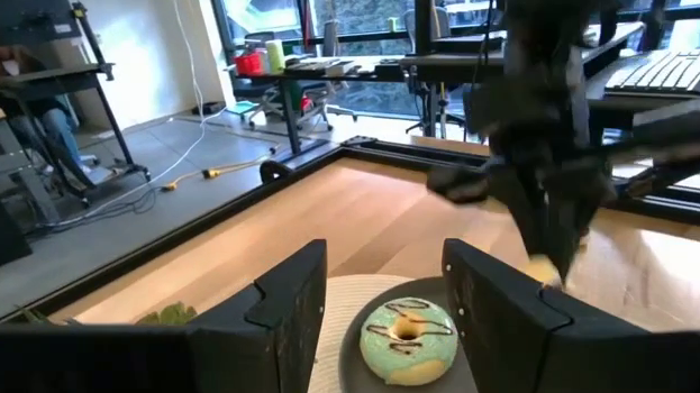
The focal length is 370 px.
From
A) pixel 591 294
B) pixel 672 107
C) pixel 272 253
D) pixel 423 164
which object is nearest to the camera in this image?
pixel 672 107

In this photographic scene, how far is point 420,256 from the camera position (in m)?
0.472

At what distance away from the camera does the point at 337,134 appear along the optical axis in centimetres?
450.2

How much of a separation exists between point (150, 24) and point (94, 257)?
3.917 metres

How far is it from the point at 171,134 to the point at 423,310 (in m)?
5.576

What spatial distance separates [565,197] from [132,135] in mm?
5968

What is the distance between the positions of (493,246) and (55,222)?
352.1 cm

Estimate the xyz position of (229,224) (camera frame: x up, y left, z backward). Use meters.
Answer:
(-0.046, 0.202, -0.610)

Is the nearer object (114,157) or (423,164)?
(423,164)

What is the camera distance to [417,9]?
1081 mm

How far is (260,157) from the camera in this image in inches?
156.74

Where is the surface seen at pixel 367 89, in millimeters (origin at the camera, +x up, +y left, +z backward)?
(1332, -224, -4534)

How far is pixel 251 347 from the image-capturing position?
52 millimetres

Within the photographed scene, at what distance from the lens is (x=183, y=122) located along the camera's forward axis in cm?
565.4

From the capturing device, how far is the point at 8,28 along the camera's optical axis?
2.630 m

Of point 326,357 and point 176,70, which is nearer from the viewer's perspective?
point 326,357

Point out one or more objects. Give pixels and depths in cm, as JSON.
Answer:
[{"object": "green donut", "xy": [408, 337], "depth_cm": 31.2}]

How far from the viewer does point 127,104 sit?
500.5 centimetres
